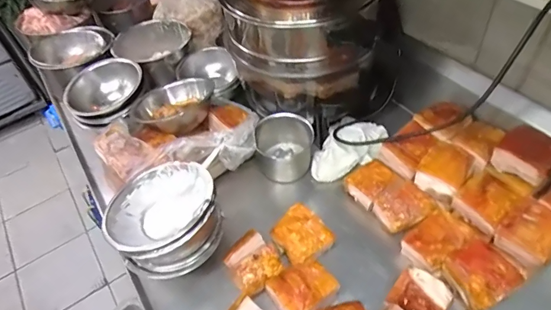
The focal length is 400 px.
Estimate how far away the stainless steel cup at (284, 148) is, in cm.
80.1
